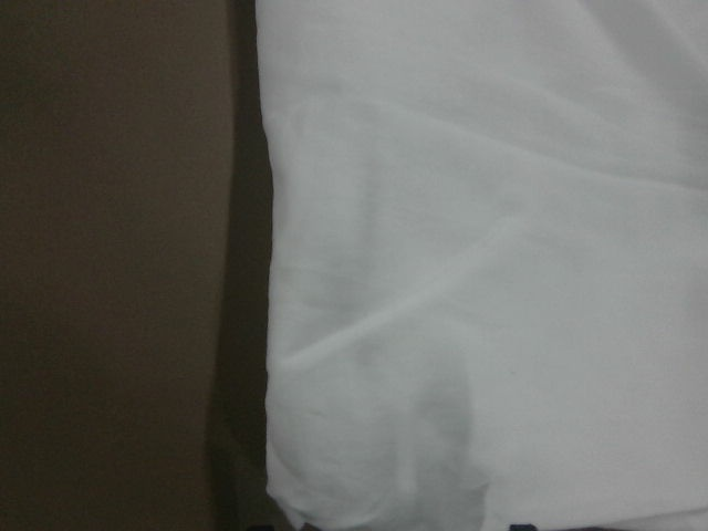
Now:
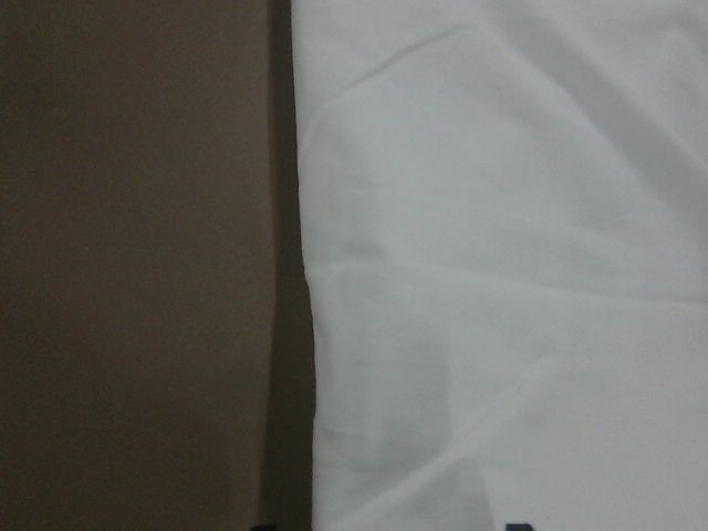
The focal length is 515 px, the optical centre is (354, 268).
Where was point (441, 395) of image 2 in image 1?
[403, 243]
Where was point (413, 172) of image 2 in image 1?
[379, 13]
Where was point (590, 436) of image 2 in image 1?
[555, 296]
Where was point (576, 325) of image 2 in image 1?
[546, 185]
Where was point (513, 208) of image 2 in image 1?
[485, 60]
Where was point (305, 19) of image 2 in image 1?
out of view
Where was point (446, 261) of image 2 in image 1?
[412, 108]
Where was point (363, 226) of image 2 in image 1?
[324, 64]
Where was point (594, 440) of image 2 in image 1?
[560, 301]
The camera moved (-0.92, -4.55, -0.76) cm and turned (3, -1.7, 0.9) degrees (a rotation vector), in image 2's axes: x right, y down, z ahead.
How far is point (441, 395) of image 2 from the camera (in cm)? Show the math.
In image 1: (403, 243)
Lens distortion: small
With the camera's turn undone = (403, 243) rotated by (-3, 1.7, -0.9) degrees = (418, 269)
Disparity in y = 269 - 395 = -126 px
Pixels from centre = 269 - 268 = 1 px
Depth = (focal length * move down - pixels from centre * move ahead) / disparity = (515 * (-4.55) - 1 * (-0.76)) / (-126) = (-2343.25 - (-0.76)) / (-126) = -2342.49 / (-126) = 18.6 cm
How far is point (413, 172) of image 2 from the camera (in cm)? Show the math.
In image 1: (379, 13)
Lens distortion: small
With the camera's turn undone = (379, 13) rotated by (-3, 1.7, -0.9) degrees = (390, 45)
Disparity in y = 45 - 172 = -127 px
Pixels from centre = 45 - 268 = -223 px
Depth = (focal length * move down - pixels from centre * move ahead) / disparity = (515 * (-4.55) - (-223) * (-0.76)) / (-127) = (-2343.25 - 169.48) / (-127) = -2512.73 / (-127) = 19.8 cm
